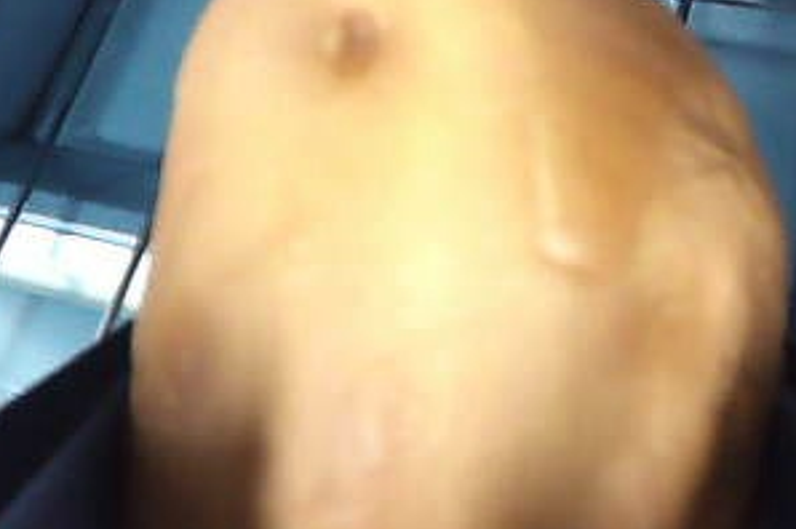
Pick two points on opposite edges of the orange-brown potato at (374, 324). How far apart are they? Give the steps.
Real size: about 5.4 cm
Edge pixels: (138, 322), (784, 330)
Apparent size = sqrt((784 - 138)^2 + (330 - 322)^2) = 646 px
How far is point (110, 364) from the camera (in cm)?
11.2
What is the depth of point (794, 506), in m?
0.108
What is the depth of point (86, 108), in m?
0.239
